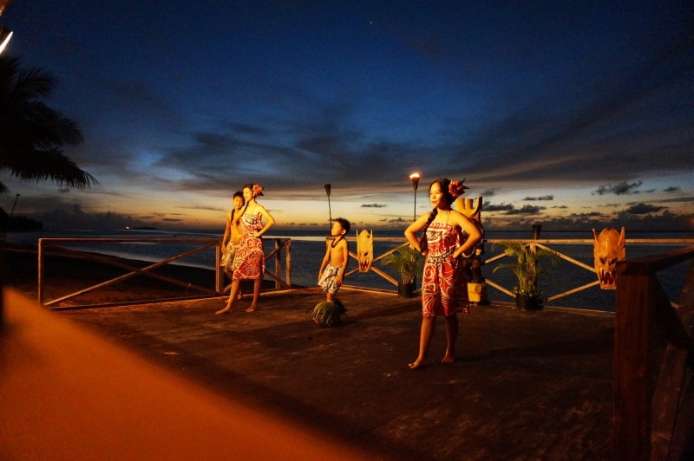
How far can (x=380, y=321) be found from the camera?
5277 millimetres

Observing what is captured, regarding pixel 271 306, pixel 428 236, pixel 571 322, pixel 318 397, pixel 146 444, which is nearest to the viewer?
pixel 146 444

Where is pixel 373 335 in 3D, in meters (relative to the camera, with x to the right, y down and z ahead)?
(0.30, 1.18, 4.54)

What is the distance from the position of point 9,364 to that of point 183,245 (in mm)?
80051

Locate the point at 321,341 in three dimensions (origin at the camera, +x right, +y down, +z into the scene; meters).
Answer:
(-0.27, 1.17, 4.26)

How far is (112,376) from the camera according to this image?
3021 millimetres

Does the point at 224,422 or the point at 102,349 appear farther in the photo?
the point at 102,349

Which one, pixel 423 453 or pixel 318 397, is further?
pixel 318 397

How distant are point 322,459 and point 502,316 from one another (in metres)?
4.36

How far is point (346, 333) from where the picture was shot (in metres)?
4.65

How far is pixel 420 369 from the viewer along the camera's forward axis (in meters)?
3.41

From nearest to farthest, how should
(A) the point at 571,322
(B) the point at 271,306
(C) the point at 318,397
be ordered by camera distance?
(C) the point at 318,397 < (A) the point at 571,322 < (B) the point at 271,306

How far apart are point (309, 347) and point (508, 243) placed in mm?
4041

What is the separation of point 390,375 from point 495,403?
0.83m

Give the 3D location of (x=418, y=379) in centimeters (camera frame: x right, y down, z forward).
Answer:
(56, 116, 318)

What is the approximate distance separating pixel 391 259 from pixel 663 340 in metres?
4.01

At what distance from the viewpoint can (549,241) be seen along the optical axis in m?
6.16

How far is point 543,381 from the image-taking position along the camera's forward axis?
3154 millimetres

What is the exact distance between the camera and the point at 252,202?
575cm

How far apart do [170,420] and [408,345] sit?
8.02 feet

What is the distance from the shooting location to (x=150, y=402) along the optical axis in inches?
102

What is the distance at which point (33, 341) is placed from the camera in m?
3.74

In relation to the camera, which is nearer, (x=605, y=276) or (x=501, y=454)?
(x=501, y=454)
